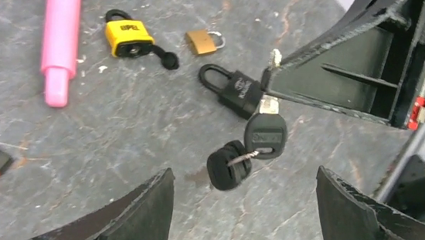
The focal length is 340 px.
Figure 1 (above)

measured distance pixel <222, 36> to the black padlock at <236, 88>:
10.6cm
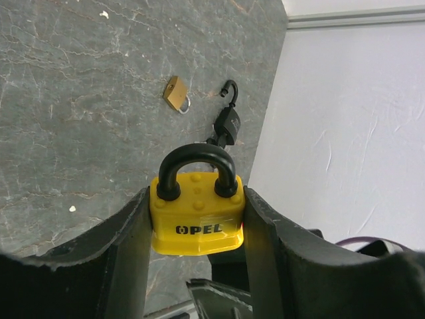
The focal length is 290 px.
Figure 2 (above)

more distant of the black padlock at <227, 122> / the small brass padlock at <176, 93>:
the black padlock
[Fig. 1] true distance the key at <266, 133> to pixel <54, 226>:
23.1cm
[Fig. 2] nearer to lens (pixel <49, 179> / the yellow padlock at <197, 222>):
the yellow padlock at <197, 222>
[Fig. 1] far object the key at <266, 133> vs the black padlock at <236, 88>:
the black padlock
